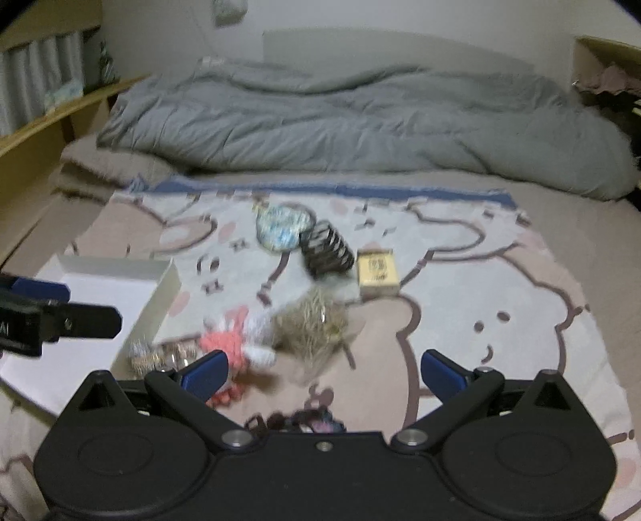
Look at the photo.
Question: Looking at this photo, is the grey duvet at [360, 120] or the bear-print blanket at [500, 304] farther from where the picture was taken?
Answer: The grey duvet

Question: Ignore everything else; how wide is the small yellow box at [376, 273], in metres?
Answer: ~0.054 metres

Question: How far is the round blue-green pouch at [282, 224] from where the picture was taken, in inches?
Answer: ~18.3 inches

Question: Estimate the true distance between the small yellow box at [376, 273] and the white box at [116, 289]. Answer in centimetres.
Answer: ~40.8 centimetres

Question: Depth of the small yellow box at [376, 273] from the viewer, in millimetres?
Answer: ~390 millimetres

